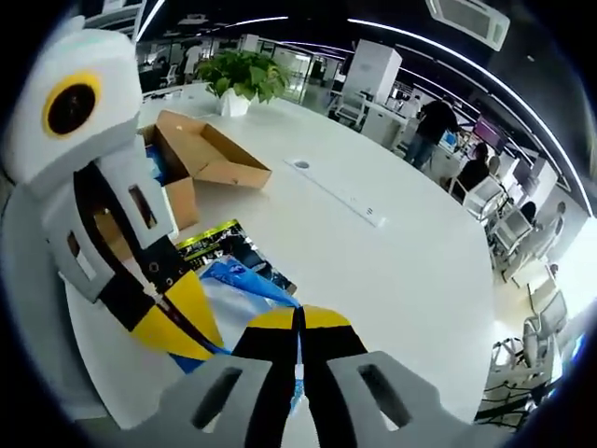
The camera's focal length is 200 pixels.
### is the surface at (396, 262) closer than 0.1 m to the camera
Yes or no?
No.

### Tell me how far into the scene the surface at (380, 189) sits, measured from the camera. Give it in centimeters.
52.1 cm.

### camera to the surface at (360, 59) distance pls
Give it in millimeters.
3770 mm.

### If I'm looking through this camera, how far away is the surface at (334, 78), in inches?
180.0 in.

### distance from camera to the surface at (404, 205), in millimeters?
496 mm.

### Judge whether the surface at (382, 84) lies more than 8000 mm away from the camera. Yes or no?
No.

